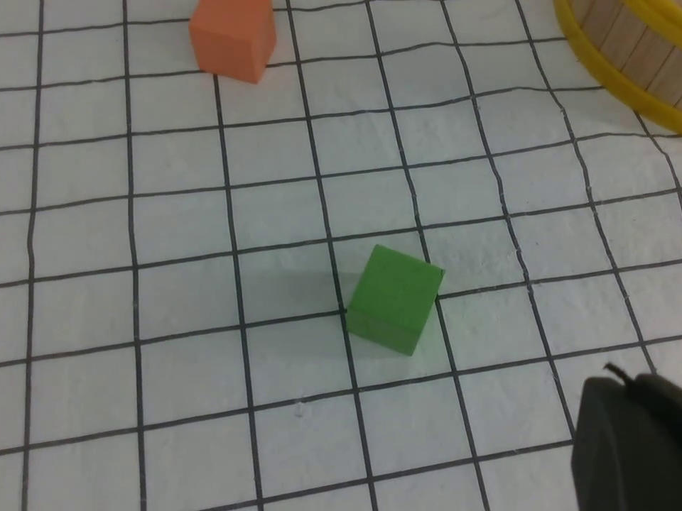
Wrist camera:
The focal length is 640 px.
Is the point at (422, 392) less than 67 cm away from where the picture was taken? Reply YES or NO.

YES.

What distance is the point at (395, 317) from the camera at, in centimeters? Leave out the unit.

28.0

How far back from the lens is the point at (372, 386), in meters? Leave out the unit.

0.300

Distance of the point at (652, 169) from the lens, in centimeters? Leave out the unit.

35.4

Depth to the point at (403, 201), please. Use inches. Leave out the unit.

13.6

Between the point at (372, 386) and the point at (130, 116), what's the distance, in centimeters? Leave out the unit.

20.3

